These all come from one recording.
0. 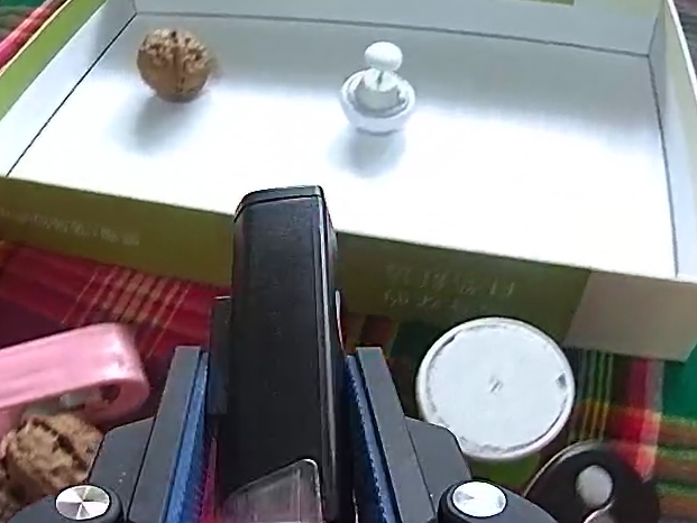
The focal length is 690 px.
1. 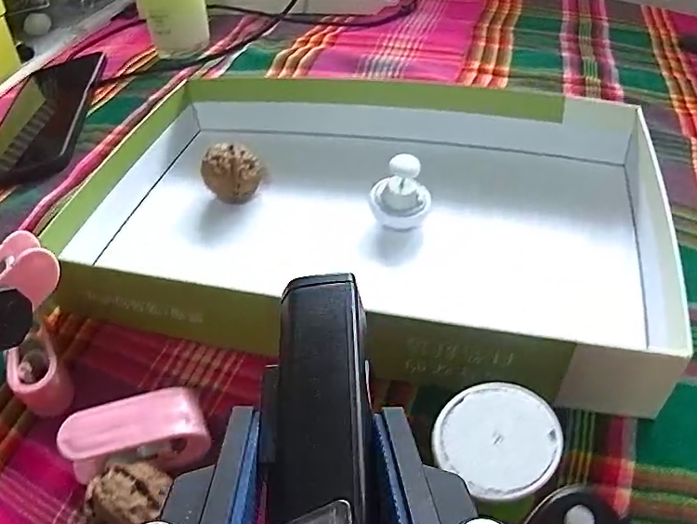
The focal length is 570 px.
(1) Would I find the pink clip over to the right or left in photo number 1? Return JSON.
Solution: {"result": "left"}
